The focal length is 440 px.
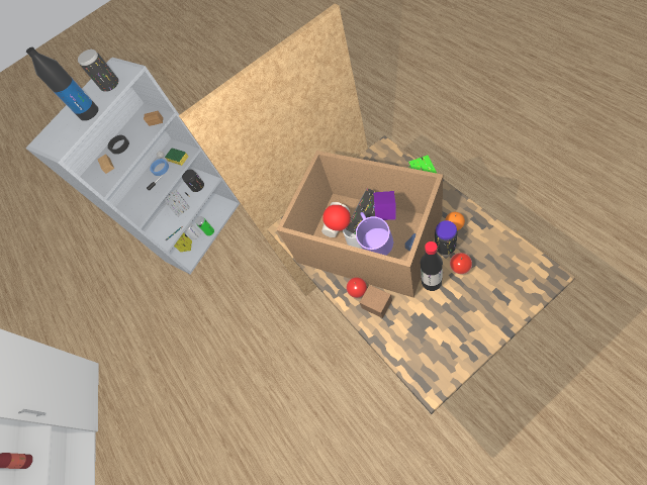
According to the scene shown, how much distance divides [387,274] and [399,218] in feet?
0.934

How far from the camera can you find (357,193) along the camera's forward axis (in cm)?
148.3

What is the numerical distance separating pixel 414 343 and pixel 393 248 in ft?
1.022

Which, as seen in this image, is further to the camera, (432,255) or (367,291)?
(367,291)

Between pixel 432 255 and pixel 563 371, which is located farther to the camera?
pixel 563 371

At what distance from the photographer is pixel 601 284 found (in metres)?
2.090

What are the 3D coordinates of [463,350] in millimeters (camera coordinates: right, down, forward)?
(387, 298, 1207)

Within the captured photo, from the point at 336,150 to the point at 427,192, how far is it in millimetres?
551

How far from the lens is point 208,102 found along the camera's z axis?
49.07 inches

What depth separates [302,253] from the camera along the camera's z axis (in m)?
1.351

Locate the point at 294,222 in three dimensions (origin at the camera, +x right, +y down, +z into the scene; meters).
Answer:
(-0.088, -0.060, 1.332)

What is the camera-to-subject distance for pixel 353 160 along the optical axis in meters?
1.326

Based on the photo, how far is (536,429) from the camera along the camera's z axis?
1.868 m

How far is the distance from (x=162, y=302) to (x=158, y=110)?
1108mm

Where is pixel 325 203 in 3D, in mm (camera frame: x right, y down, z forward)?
(5, -135, 1511)

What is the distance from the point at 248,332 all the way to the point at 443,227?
1441 millimetres

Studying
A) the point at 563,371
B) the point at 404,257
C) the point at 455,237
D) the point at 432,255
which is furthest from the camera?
the point at 563,371

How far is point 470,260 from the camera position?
1.276 metres

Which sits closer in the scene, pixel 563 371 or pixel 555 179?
pixel 563 371

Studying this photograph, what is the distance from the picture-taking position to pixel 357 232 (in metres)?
1.186

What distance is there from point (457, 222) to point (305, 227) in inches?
18.69

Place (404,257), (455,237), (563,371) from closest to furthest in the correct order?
(455,237) → (404,257) → (563,371)

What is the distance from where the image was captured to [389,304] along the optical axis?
1.310m
